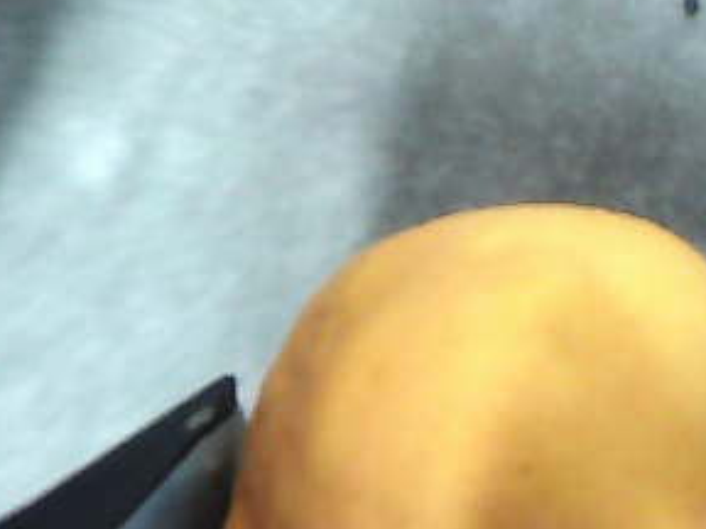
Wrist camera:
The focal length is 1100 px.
Work out how far the point at 23,128 is from the camera's viewpoint. Reply in plain English.
The range from the camera to the point at 23,128 is 17.4 centimetres.
Determine whether the point at 25,373 or the point at 694,153 is closer to the camera. Reply in plain English.
Of the point at 694,153 and the point at 25,373, the one nearer the lens is the point at 694,153.
Please report the distance between the lens and the point at 341,209. Reply in plain English.
The scene depth at the point at 341,209 is 16.4 centimetres.
Depth reading at the point at 126,42? Reply in plain English.
Along the camera's viewing axis, the point at 126,42 is 16.8 centimetres out.
Camera distance of the point at 62,52? Reply in plain English.
The point at 62,52 is at a depth of 17.1 centimetres.
What depth would a depth sensor at the camera report for the point at 243,263? Reply in plain English.
Measured from the camera, the point at 243,263 is 16.8 centimetres away.
